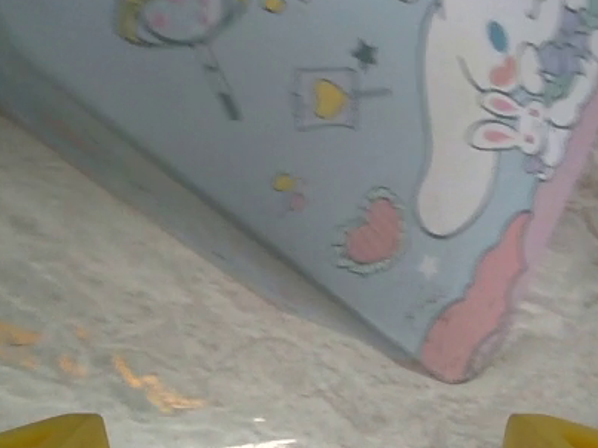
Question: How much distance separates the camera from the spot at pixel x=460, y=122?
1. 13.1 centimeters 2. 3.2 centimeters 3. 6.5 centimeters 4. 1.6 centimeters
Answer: 1. 13.1 centimeters

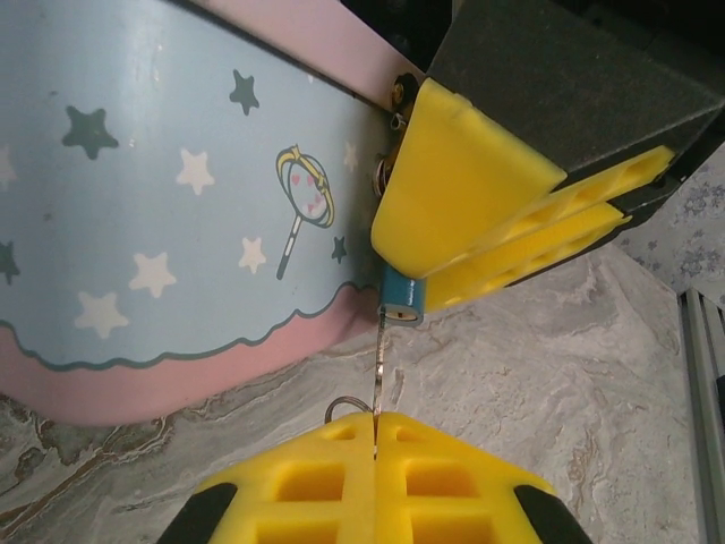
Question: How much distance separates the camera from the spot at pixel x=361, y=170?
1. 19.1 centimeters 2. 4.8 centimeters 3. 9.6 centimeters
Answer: 3. 9.6 centimeters

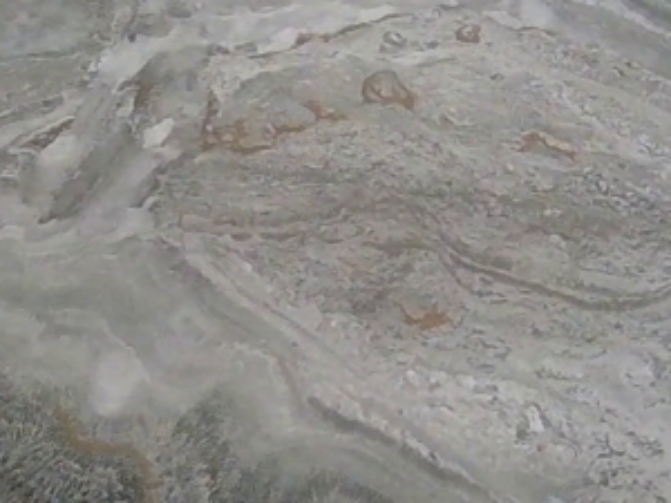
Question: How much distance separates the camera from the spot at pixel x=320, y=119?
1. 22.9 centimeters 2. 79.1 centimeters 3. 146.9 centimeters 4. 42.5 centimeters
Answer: 1. 22.9 centimeters

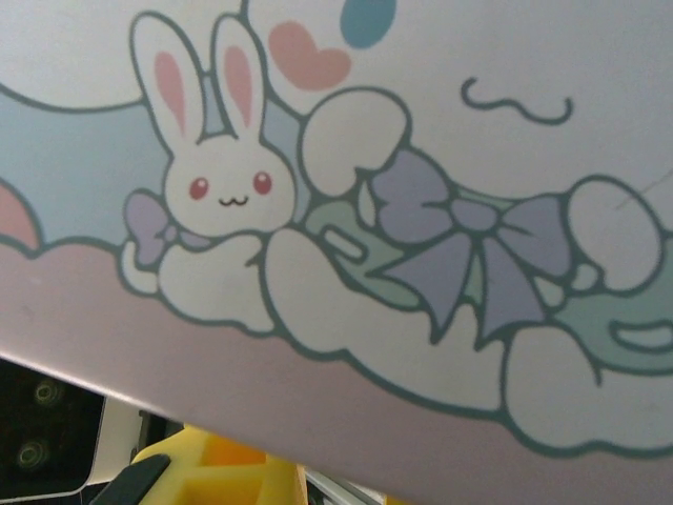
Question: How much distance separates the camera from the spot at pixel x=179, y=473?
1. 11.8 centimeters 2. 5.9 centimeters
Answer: 2. 5.9 centimeters

